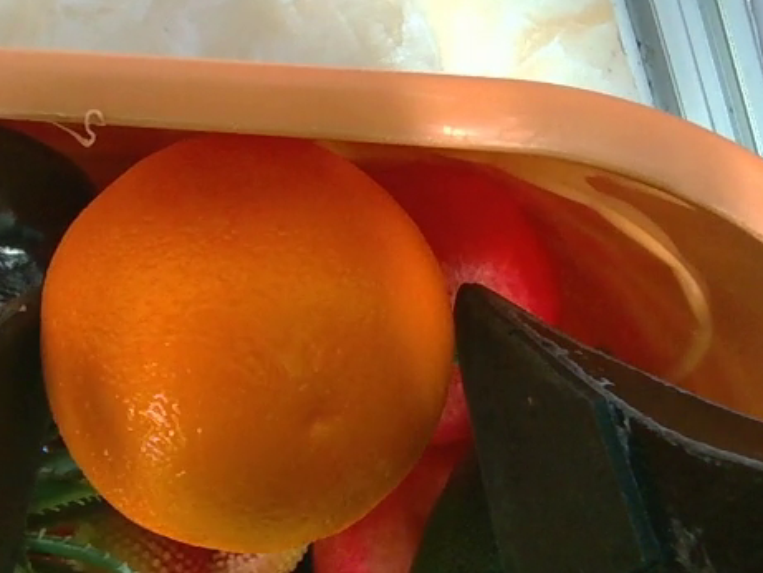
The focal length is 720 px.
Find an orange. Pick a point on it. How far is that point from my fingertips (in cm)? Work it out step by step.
Where the fingertips would meet: pixel (259, 299), depth: about 14.9 cm
Orange: pixel (245, 335), depth: about 10.5 cm
Ahead = object depth - fingertip depth = 10.5 - 14.9 = -4.4 cm
Right of the fingertips: about -0.1 cm
Down from the fingertips: about -0.1 cm
Total distance = sqrt(ahead^2 + right^2 + down^2) = sqrt((-4.4)^2 + (-0.1)^2 + (-0.1)^2) = 4.4 cm
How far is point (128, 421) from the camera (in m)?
0.11
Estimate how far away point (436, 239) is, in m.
0.17
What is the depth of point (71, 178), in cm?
15.9
